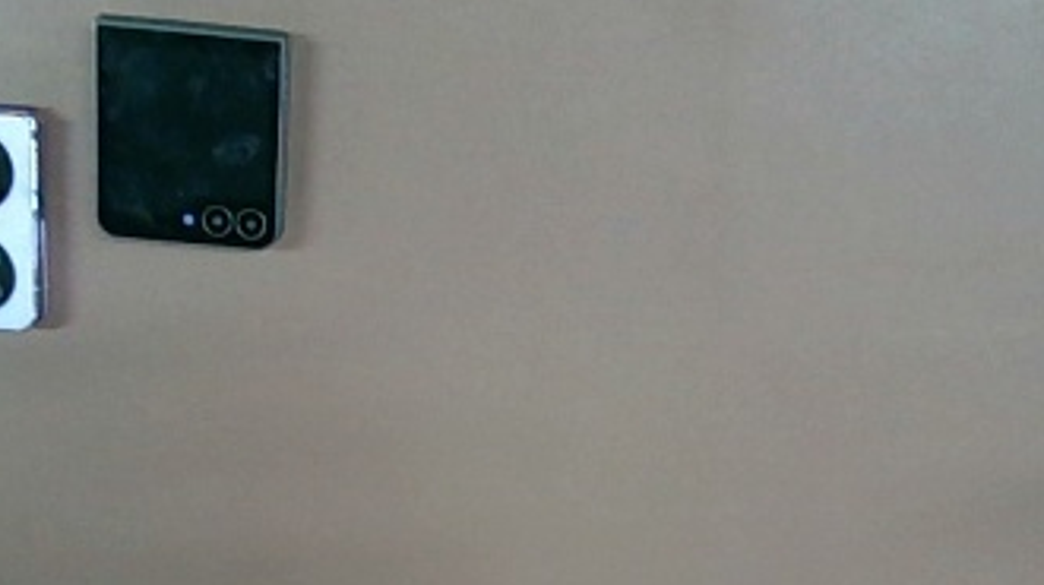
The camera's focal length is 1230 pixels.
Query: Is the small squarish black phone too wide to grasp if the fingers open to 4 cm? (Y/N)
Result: Y.
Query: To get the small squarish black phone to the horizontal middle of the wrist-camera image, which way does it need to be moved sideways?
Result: Right.
